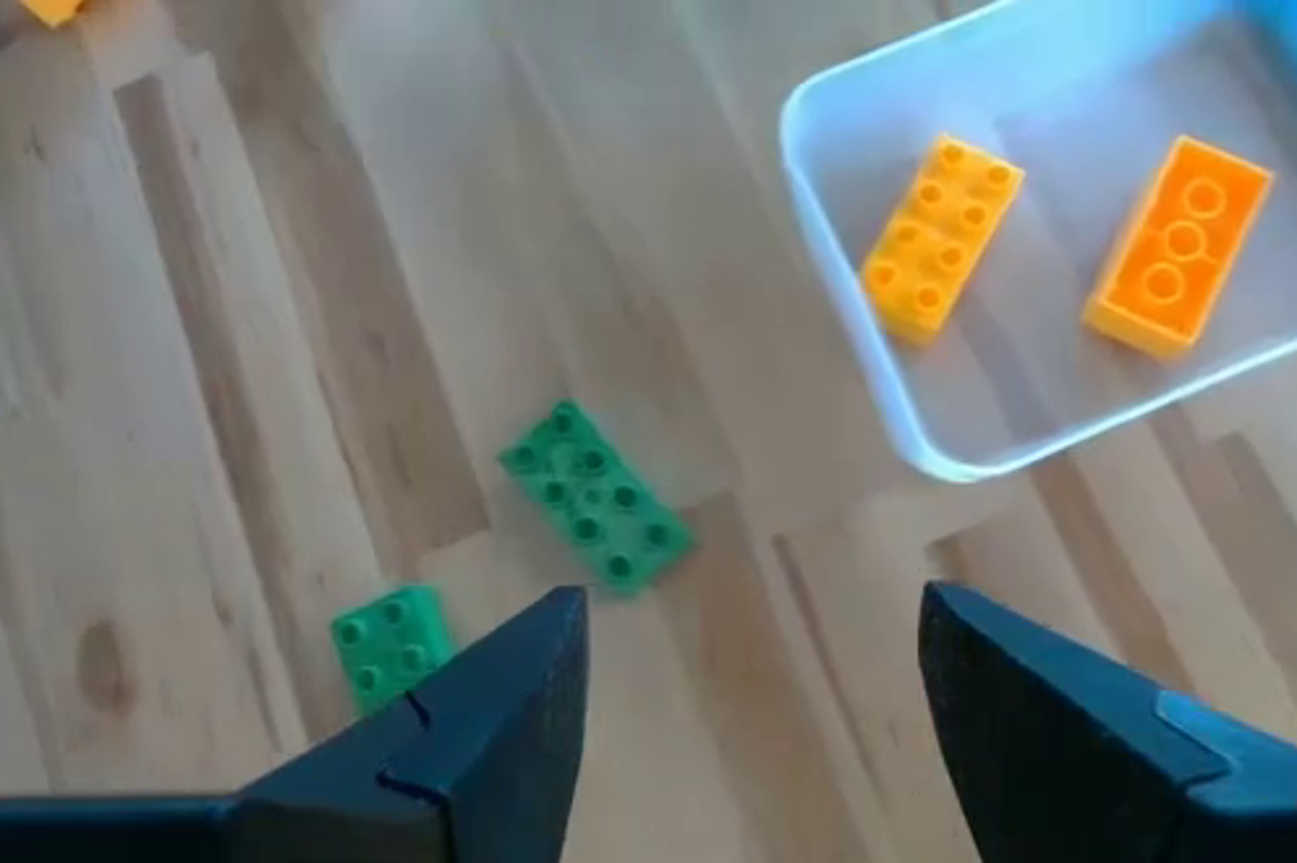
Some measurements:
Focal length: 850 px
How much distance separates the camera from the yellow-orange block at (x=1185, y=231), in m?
Approx. 0.27 meters.
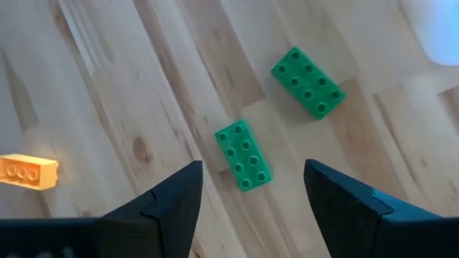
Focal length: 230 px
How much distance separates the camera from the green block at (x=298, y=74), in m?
Approx. 0.21 meters.
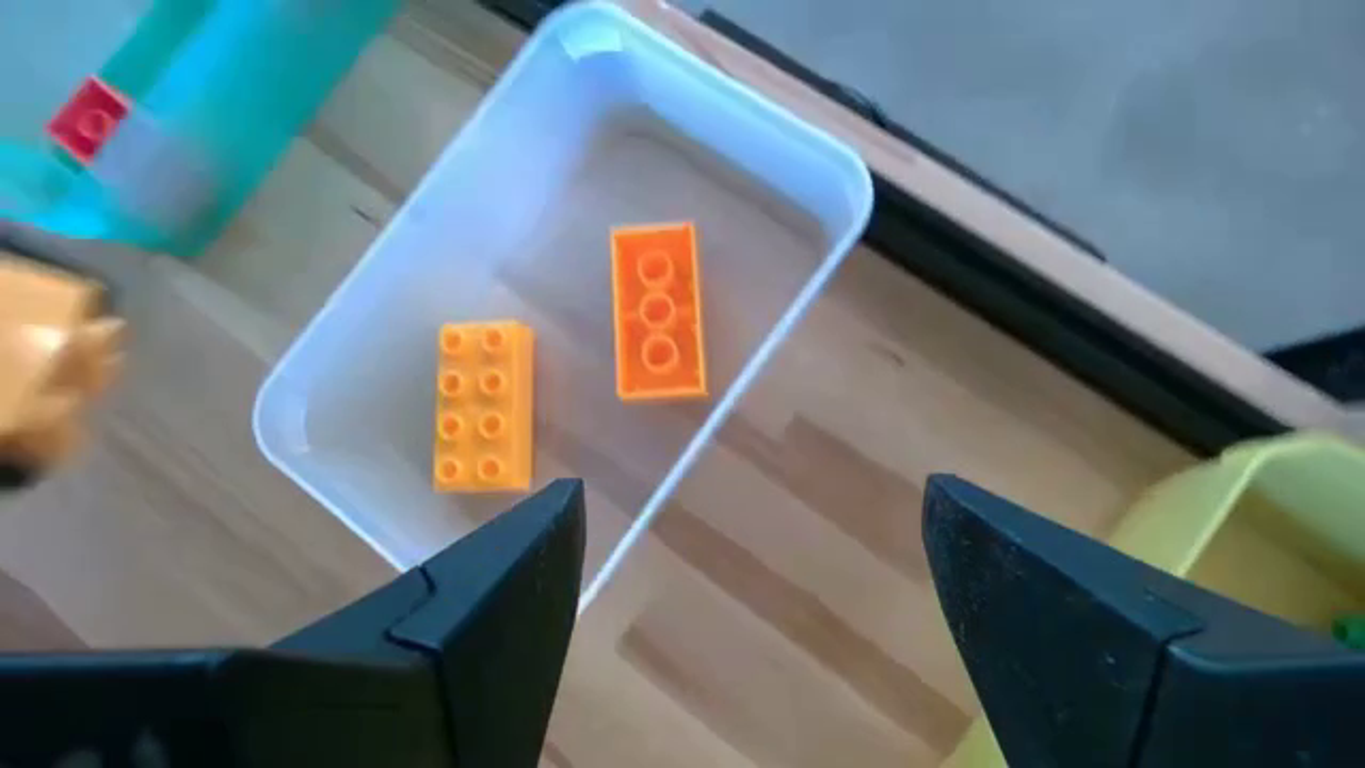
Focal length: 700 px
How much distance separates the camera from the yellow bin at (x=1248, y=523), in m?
Approx. 0.24 meters.
